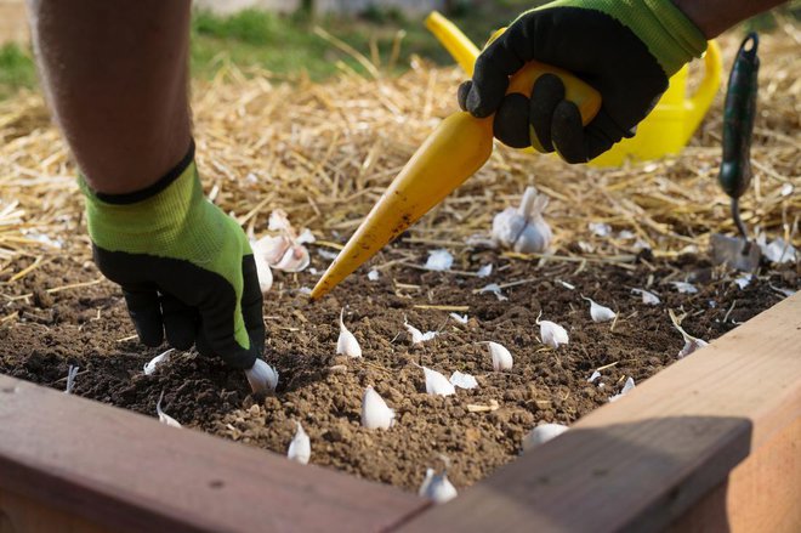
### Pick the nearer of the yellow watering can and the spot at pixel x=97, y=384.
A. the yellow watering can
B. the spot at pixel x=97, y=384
B

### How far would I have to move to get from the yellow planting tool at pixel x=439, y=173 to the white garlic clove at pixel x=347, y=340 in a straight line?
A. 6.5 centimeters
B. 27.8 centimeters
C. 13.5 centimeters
C

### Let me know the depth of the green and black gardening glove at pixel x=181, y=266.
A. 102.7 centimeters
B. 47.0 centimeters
A

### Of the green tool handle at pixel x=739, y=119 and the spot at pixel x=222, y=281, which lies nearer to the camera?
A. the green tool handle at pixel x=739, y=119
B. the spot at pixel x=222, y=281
B

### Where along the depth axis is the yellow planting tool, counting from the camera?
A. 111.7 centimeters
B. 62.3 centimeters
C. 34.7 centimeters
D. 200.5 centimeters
A

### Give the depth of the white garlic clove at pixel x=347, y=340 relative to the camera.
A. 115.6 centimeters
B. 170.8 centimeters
A

